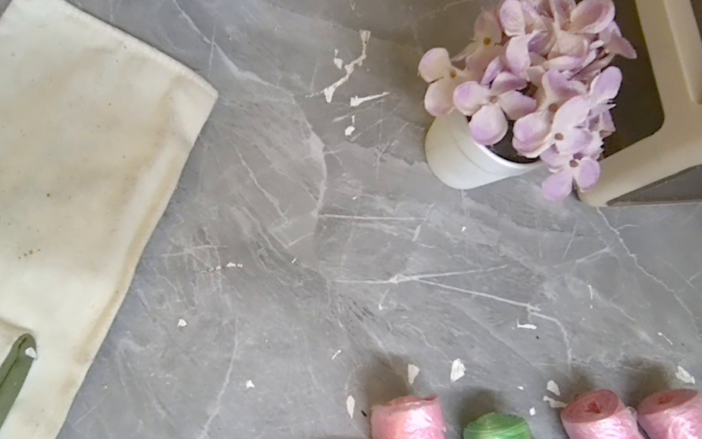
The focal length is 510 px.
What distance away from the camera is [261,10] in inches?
13.51

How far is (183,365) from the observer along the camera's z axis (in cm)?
26.4

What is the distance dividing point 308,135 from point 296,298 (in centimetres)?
9.9

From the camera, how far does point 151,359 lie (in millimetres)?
259

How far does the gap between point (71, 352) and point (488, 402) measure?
243 millimetres

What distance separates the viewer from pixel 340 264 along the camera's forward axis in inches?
12.30

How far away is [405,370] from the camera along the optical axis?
1.009 ft

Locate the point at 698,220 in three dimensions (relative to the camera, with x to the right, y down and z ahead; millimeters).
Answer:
(245, 4, 416)

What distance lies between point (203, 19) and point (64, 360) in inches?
8.41

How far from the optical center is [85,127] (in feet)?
0.90

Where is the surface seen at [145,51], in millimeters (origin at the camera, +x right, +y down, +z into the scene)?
(-124, -94, 299)

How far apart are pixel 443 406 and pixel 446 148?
5.70 inches

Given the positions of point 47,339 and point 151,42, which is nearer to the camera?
point 47,339

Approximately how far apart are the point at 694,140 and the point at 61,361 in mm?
347

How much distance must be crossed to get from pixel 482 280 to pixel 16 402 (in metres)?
0.28

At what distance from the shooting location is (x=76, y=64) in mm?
283

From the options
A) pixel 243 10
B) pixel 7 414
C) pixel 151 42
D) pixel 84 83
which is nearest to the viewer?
pixel 7 414

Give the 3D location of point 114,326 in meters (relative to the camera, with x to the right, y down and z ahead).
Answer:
(-0.129, 0.054, 0.256)

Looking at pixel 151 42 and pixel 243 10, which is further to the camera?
pixel 243 10

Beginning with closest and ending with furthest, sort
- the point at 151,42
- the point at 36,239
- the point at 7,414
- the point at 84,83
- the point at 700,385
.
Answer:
the point at 7,414, the point at 36,239, the point at 84,83, the point at 151,42, the point at 700,385

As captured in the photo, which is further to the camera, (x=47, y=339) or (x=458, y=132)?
(x=458, y=132)

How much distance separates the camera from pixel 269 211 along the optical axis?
306 millimetres

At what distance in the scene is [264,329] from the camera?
28.5 cm
